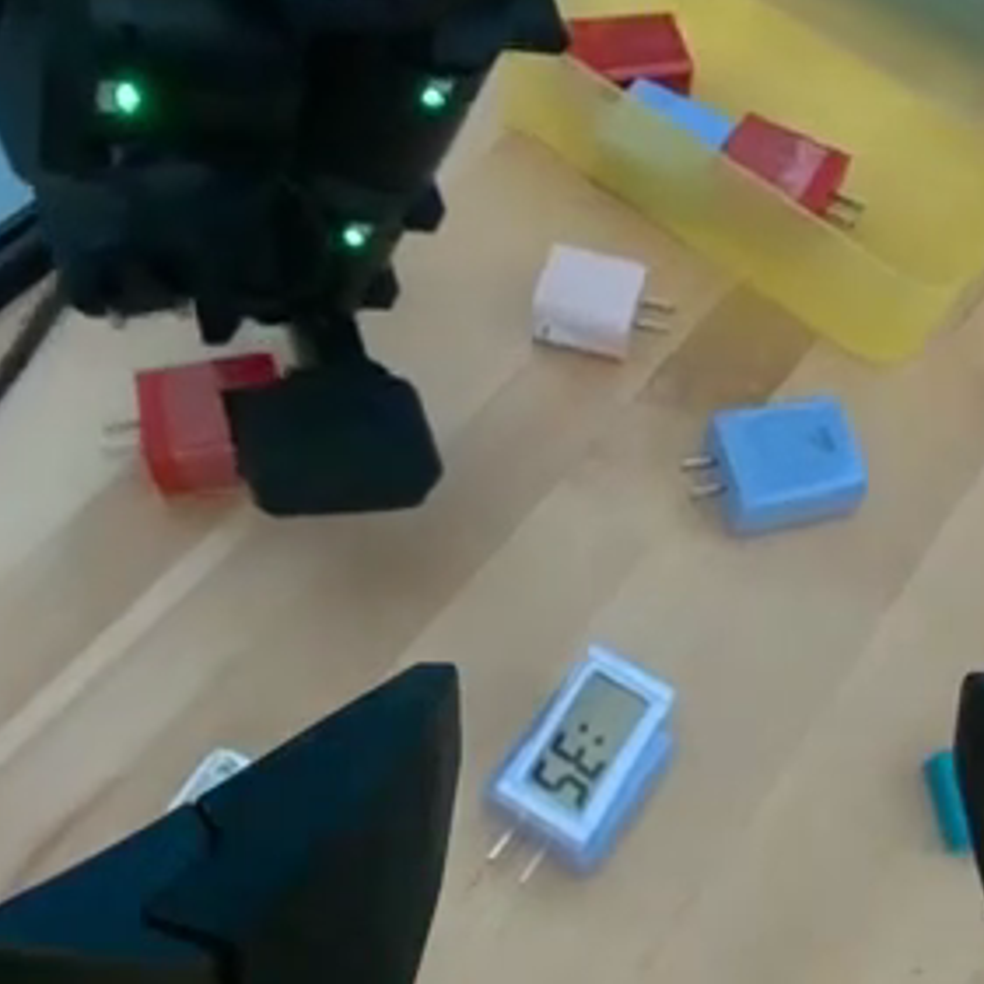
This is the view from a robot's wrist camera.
<question>How much is the width of the blue plug seen at 779,460? Tell me briefly.</question>
<answer>Looks like 6.1 centimetres.</answer>
<question>Is the red plug seen at 632,47 or the blue plug seen at 779,460 the nearer one? Answer in a sentence.</question>
<answer>The blue plug is closer to the camera.</answer>
